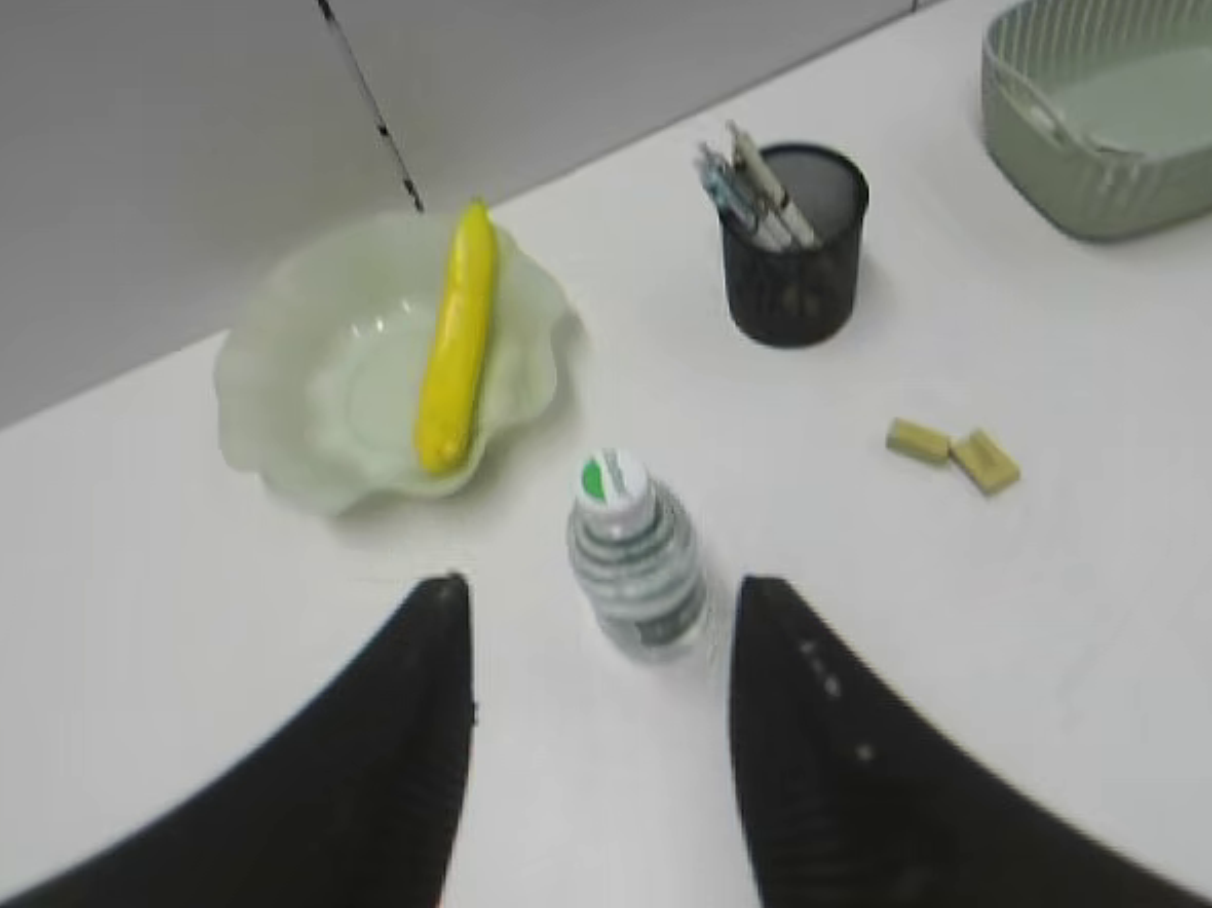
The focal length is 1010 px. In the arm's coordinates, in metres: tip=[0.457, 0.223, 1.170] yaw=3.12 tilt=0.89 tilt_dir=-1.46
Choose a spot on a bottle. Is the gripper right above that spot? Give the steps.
Bottle: pixel (639, 559)
Where the gripper would land: (722, 883)
Gap right in the picture ≈ -0.023 m
Gap up in the picture ≈ 0.114 m
Picture right, in the arm's axes = (cos(yaw), sin(yaw)) = (cos(3.12), sin(3.12)) = (-1.000, 0.022)
Picture up, in the arm's axes = (-sin(yaw), cos(yaw)) = (-0.022, -1.000)
Move = gap right * picture right + gap up * picture up = -0.023 * (-1.000, 0.022) + 0.114 * (-0.022, -1.000) = (0.020, -0.115) m
Target = tip + move = (0.457, 0.223) + (0.020, -0.115) = (0.477, 0.108) m
Length of the move = sqrt(0.020^2 + (-0.115)^2) = 0.117 m
Lined up (within 0.02 m)? 0.117 >= 0.02, so no
